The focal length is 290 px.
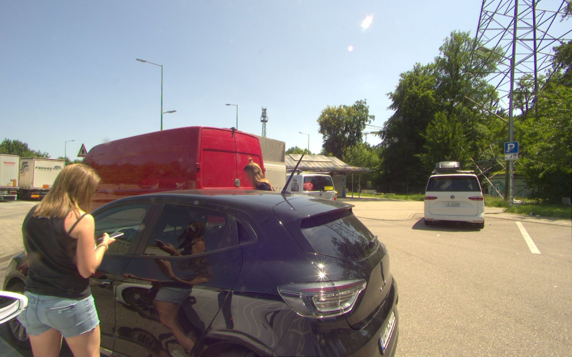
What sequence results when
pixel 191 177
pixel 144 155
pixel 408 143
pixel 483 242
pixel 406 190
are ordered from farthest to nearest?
pixel 406 190
pixel 408 143
pixel 483 242
pixel 144 155
pixel 191 177

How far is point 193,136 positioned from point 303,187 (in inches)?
252

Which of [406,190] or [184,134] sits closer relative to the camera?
[184,134]

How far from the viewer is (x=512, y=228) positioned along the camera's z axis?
1035 centimetres

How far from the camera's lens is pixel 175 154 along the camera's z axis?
5.26 metres

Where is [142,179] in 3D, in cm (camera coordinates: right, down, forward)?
(-286, -9, 580)

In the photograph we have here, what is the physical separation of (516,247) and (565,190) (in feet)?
79.6

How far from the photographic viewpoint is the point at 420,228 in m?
10.3

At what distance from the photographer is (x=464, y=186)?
32.2 ft

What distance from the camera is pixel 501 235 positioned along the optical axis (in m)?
8.82

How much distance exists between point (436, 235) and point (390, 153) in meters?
44.4

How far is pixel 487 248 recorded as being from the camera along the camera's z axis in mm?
7031

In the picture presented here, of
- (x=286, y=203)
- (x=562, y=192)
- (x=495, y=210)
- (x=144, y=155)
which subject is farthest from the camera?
(x=562, y=192)

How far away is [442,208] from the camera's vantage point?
10.1 m

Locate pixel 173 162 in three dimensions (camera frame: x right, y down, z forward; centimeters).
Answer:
(-203, -36, 525)

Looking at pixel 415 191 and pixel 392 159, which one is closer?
pixel 415 191

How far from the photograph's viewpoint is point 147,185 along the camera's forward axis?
5.68 meters

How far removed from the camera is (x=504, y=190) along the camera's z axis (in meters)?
35.8

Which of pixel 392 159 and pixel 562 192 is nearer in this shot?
pixel 562 192

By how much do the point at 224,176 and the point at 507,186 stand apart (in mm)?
34971

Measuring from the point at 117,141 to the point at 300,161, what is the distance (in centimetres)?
2425

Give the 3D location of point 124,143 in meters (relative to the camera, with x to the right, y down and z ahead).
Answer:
(-3.58, -0.86, 6.45)

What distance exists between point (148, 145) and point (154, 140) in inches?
8.7
